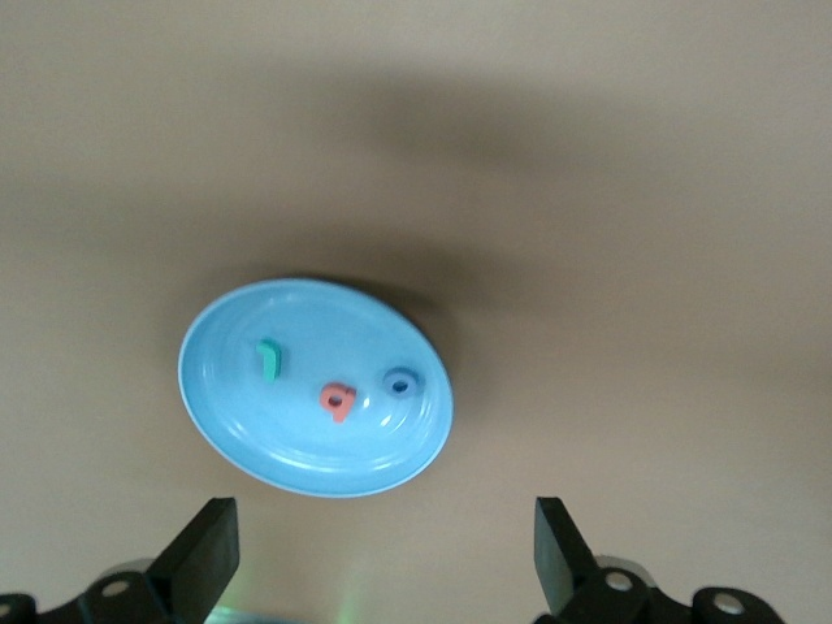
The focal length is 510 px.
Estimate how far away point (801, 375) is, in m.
0.354
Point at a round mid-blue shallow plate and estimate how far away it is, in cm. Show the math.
Pixel: (319, 390)
Endpoints: (181, 388), (450, 388)
Span in the image = 450 - 181 = 269 px
Physical span ≈ 19.5 cm
Distance = focal length · physical span / span in the image = 510 · 19.5 / 269 = 37.0 cm
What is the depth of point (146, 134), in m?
0.297
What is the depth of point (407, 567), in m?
0.499
